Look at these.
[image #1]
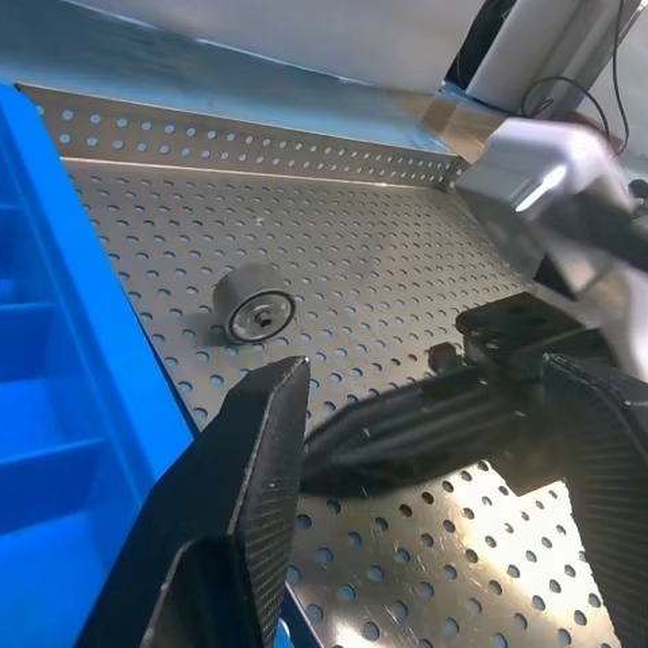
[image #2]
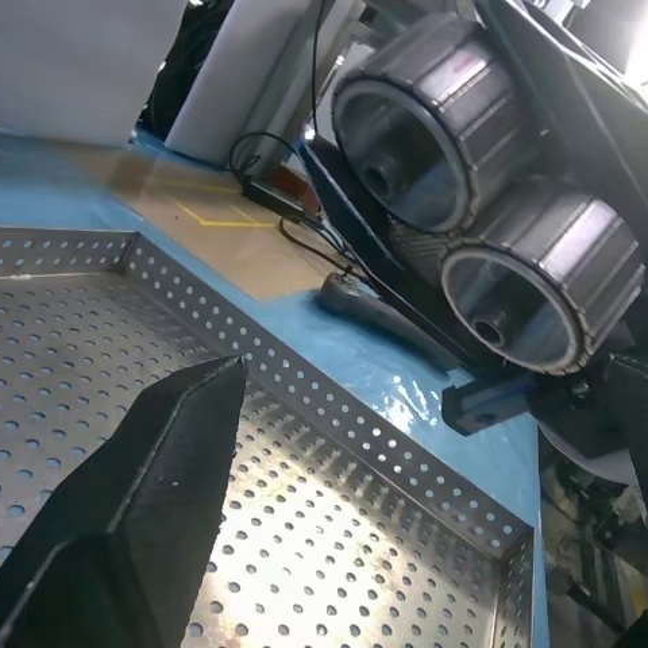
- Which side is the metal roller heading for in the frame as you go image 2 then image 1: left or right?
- left
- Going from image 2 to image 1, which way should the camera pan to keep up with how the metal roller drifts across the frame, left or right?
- left
